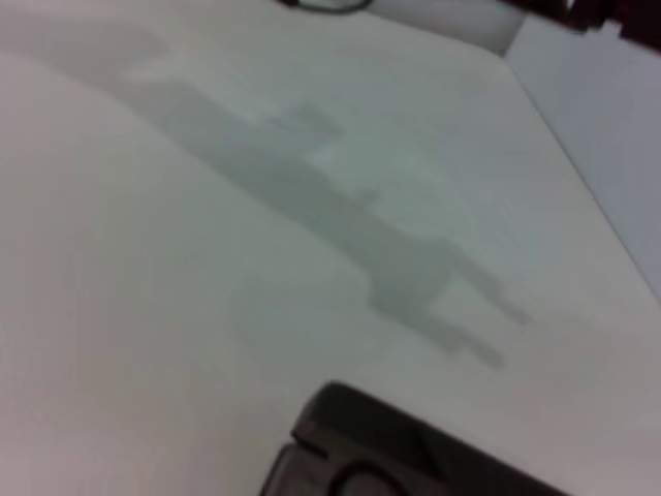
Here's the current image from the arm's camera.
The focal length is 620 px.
Of the spot at pixel 158,443 and the spot at pixel 80,240, which is a longer way from the camera? Answer: spot at pixel 80,240
Of the spot at pixel 409,137 and the spot at pixel 291,211, which is a longer way from the camera? Answer: spot at pixel 409,137
Of the spot at pixel 132,187 and the spot at pixel 127,374, which is a longer way from the camera? Answer: spot at pixel 132,187
